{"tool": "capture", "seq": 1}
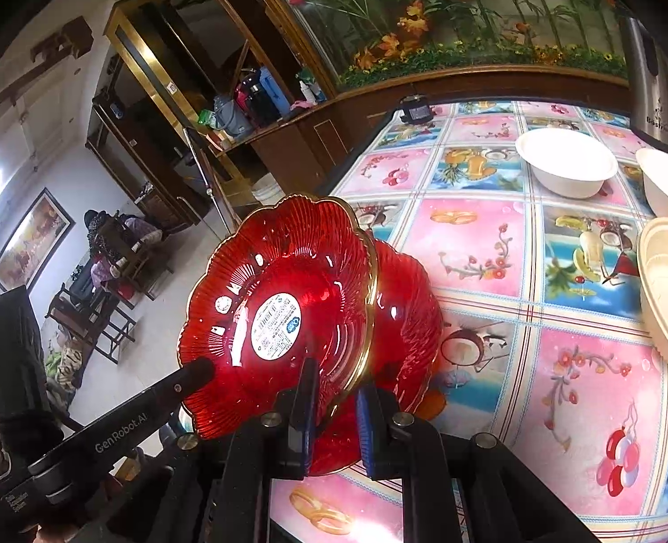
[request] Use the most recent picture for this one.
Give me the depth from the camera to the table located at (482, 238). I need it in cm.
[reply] 23.9cm.
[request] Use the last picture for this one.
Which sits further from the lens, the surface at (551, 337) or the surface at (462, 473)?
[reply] The surface at (551, 337).
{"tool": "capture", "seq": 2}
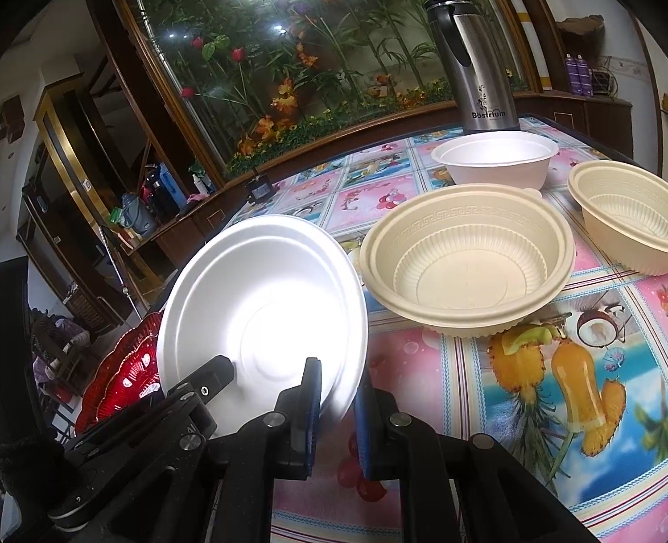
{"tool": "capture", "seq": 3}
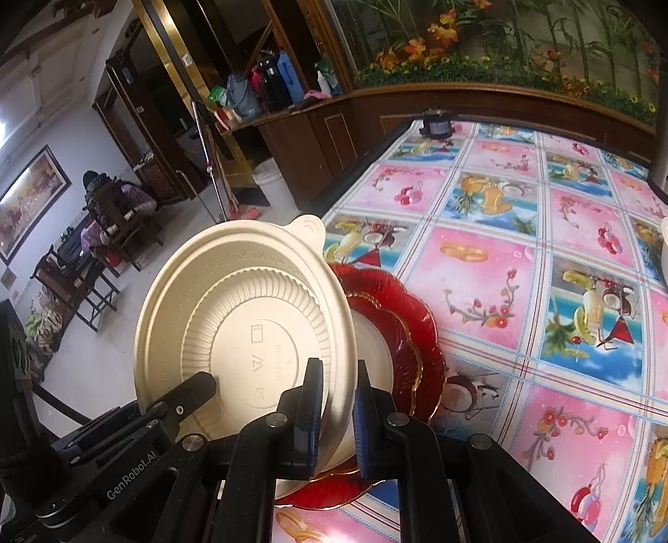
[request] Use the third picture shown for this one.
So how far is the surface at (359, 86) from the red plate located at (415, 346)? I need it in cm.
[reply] 146.6cm.
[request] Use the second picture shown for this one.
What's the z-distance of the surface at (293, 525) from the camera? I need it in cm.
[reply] 9.5cm.
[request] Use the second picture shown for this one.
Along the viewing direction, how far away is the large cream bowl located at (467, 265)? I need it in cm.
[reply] 20.1cm.
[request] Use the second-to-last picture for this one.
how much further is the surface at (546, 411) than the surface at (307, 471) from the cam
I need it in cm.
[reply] 3.3cm.
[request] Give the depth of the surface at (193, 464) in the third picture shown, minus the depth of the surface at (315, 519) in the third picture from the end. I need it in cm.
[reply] -7.8cm.
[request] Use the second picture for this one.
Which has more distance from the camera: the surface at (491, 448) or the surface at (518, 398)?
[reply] The surface at (518, 398).
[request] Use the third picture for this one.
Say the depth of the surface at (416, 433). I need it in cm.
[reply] 6.7cm.
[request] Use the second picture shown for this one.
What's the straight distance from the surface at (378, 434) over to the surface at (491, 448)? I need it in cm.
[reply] 3.5cm.
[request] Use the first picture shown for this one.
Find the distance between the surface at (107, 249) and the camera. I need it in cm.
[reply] 211.8cm.
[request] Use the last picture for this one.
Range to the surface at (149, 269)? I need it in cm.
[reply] 234.8cm.
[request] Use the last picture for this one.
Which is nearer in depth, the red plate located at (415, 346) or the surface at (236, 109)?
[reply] The red plate located at (415, 346).
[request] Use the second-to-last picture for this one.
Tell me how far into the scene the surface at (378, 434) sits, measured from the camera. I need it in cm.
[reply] 7.1cm.
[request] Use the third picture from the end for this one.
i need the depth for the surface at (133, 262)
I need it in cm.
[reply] 232.7cm.
